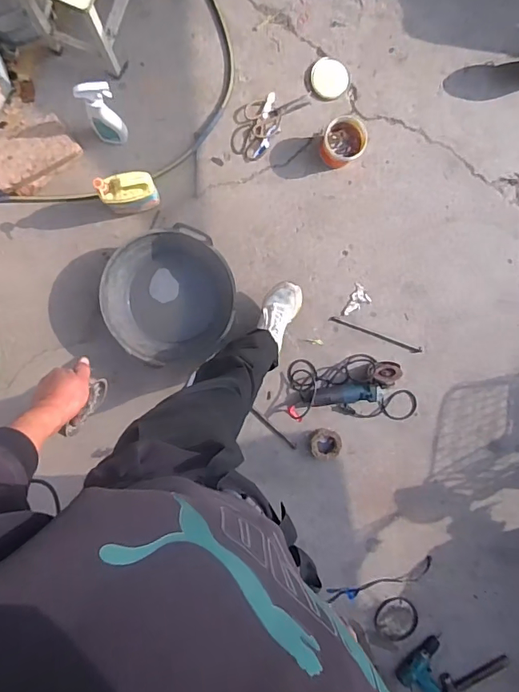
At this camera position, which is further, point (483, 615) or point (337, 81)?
point (483, 615)

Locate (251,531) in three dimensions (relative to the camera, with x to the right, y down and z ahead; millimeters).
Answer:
(-7, 145, 365)

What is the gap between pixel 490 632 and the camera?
161.6cm

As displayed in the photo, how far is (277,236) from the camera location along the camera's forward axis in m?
1.453

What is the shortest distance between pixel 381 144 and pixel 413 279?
438 millimetres

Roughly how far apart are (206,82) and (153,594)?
4.836ft

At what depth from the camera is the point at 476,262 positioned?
155.0 centimetres

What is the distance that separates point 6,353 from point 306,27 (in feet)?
4.346

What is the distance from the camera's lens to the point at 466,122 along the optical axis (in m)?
1.494

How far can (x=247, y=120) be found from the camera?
140.9 centimetres

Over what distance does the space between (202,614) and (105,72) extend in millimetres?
1531

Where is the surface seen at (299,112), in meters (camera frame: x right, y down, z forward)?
(0.121, -0.711, 1.421)

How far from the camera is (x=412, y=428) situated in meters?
1.549

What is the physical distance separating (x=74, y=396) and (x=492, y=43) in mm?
1714

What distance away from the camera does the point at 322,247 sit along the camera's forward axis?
1.463 m

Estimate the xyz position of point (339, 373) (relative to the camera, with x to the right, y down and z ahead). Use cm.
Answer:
(25.7, 8.8, 149.2)

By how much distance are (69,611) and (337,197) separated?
1423 mm

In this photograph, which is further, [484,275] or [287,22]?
[484,275]

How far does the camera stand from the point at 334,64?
142.1cm

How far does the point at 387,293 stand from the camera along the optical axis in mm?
1511

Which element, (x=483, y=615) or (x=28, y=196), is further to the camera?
(x=483, y=615)
